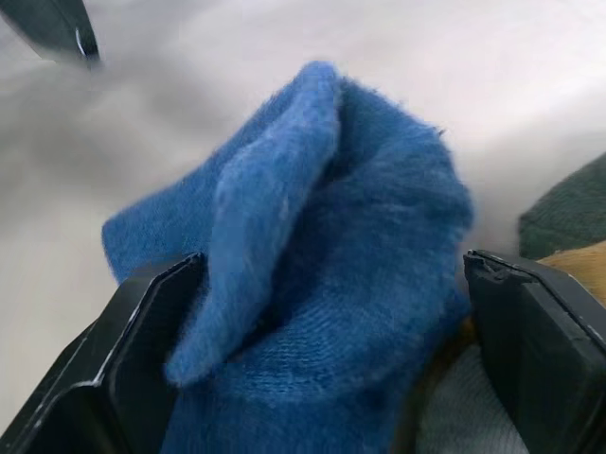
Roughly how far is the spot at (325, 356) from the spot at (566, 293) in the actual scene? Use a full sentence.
The spot at (325, 356) and the spot at (566, 293) sit about 4.4 centimeters from each other.
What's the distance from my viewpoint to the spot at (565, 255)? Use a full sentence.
The spot at (565, 255) sits 9.2 centimeters from the camera.
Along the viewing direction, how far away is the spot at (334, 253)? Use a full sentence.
In this image, the depth of the spot at (334, 253) is roughly 7.7 centimeters.
